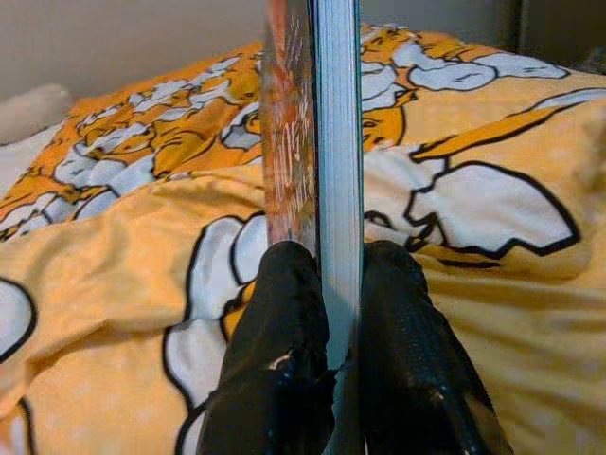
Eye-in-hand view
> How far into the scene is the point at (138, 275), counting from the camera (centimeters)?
about 34.5cm
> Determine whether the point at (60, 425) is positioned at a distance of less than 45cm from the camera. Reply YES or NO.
YES
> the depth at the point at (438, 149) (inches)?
about 13.5in
